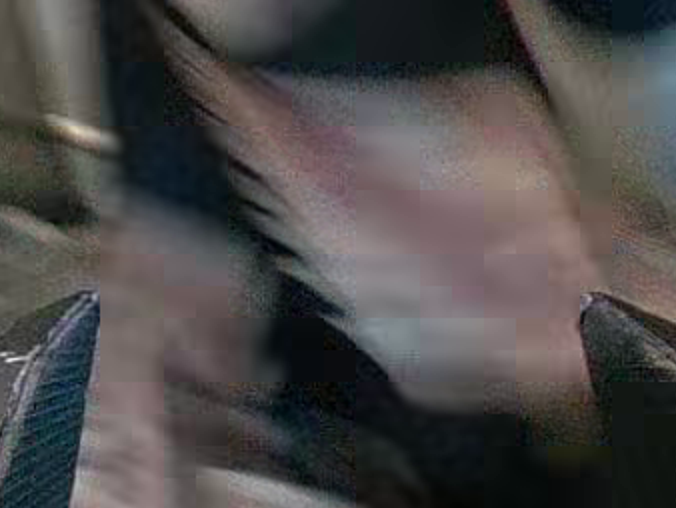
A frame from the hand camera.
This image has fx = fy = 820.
(1) Quick one: depth of pixel (45, 53)?
A: 0.305 m
B: 0.477 m
Solution: B: 0.477 m
(2) Quick one: depth of pixel (641, 447)?
A: 0.048 m
B: 0.099 m
C: 0.023 m
Solution: B: 0.099 m
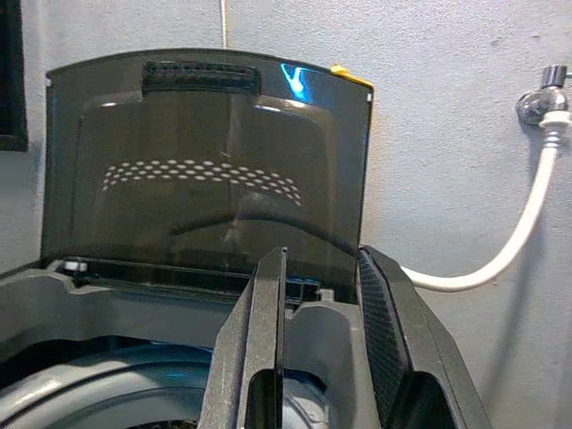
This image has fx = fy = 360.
(3) Quick one: depth of pixel (33, 381)?
A: 0.442 m
B: 0.229 m
Solution: A: 0.442 m
(4) Quick one: depth of pixel (105, 286)?
A: 0.259 m
B: 0.463 m
Solution: B: 0.463 m
